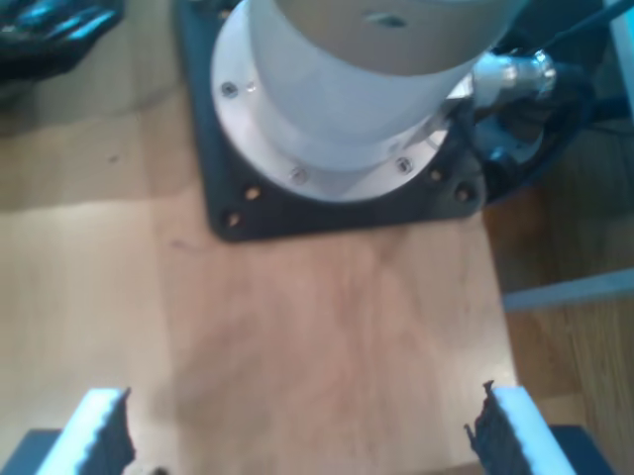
Camera distance of the black plate located at (334,217) in centimeters?
Answer: Approx. 29.0 cm
What is the depth value of the surface at (299,90) in centimeters?
Answer: Approx. 21.7 cm
Quick one: how much further out is the surface at (594,130) than the surface at (44,379) in centimeters?
Answer: Approx. 92.7 cm
Can you tell me whether the surface at (325,254) or the surface at (605,338) is closer to the camera?
Answer: The surface at (325,254)
Can you tell me whether the surface at (304,144) or the surface at (584,334) is closer to the camera?
Answer: The surface at (304,144)
